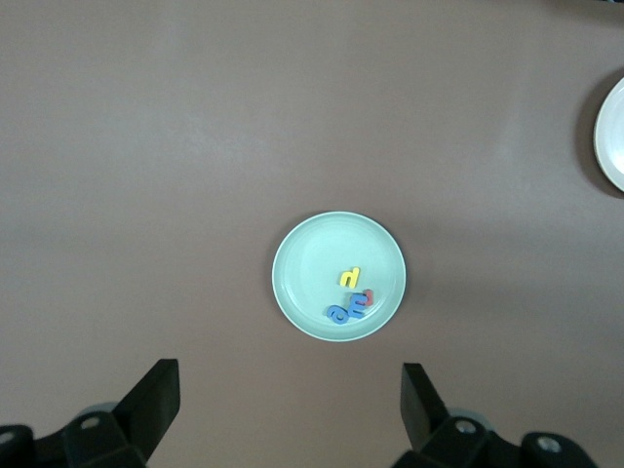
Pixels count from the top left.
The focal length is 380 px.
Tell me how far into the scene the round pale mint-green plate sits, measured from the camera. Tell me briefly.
58.0 centimetres or so.
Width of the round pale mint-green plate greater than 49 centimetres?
No.
